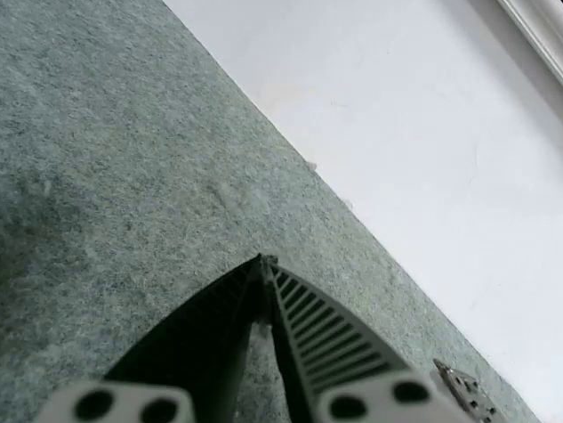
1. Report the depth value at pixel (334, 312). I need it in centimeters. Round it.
11 cm
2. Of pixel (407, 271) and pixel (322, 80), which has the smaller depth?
pixel (322, 80)
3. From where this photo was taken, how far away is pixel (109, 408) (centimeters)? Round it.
7 cm
